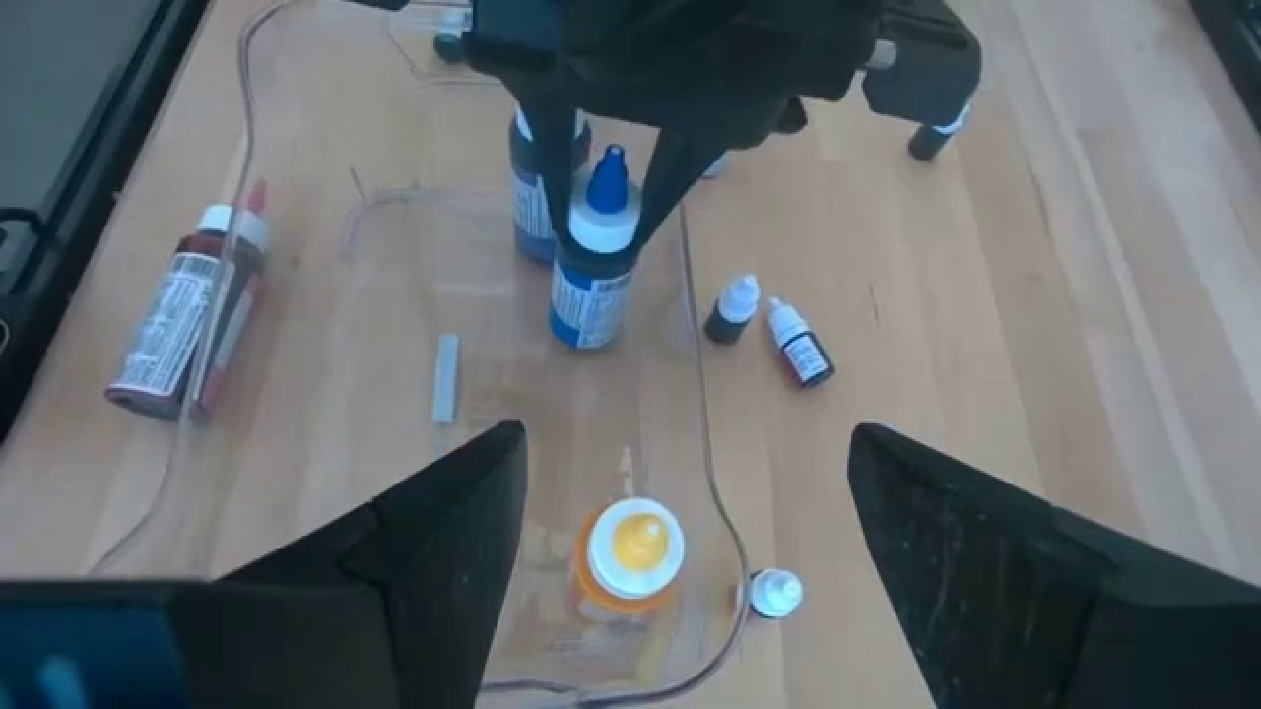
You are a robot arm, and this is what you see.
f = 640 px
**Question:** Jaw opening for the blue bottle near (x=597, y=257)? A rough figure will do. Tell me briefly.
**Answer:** About 3 centimetres across.

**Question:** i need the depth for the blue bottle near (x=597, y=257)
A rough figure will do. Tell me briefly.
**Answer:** 24 centimetres or so.

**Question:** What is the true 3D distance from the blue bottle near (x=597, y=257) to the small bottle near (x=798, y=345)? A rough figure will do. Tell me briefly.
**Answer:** 12 centimetres or so.

